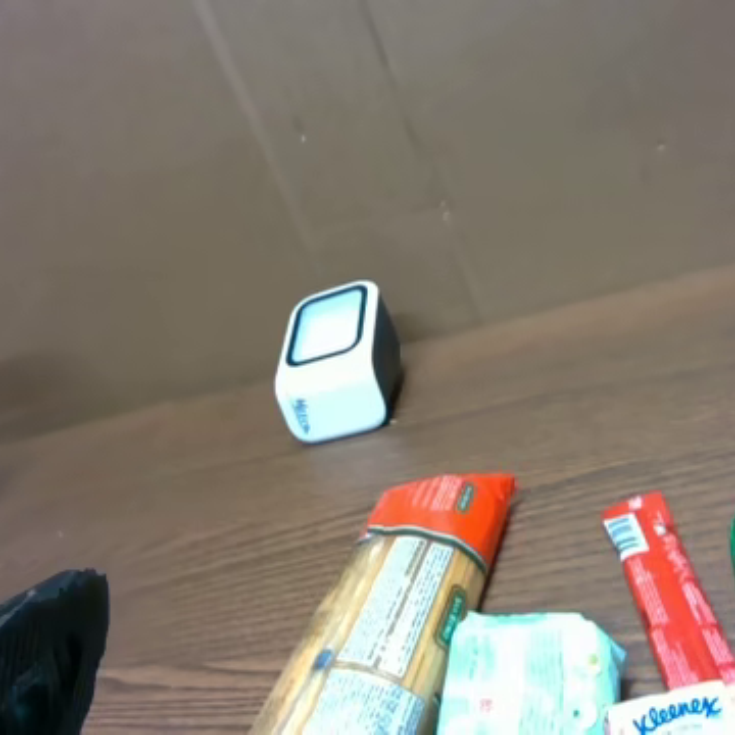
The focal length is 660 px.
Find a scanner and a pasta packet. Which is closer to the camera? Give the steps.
Scanner: pixel (335, 366), depth ≈ 53.3 cm
Pasta packet: pixel (401, 601), depth ≈ 31.2 cm
Depths: 31.2 < 53.3
Closer: pasta packet
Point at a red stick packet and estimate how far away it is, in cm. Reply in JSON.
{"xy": [668, 593], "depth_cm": 29.3}
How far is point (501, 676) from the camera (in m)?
0.27
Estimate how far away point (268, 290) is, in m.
0.69
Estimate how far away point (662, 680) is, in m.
0.27
